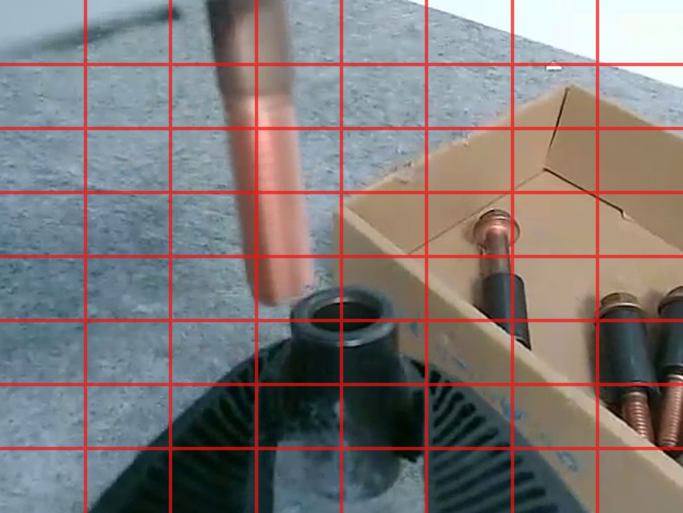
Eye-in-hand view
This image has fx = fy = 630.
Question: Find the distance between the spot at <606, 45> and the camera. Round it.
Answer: Approx. 42 centimetres.

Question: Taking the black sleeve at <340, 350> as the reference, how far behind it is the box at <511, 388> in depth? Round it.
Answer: Approx. 10 centimetres.

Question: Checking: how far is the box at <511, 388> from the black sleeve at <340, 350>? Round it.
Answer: Approx. 11 centimetres.

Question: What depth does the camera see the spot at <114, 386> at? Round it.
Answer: Approx. 24 centimetres.

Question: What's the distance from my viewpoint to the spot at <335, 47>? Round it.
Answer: Approx. 44 centimetres.

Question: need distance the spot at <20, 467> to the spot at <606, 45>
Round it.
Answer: Approx. 41 centimetres.

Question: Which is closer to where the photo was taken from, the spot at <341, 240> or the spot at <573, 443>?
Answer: The spot at <573, 443>.

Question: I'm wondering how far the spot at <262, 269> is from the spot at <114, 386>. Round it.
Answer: Approx. 17 centimetres.

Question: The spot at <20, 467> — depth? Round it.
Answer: Approx. 22 centimetres.

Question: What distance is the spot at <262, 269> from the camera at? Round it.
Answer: Approx. 9 centimetres.

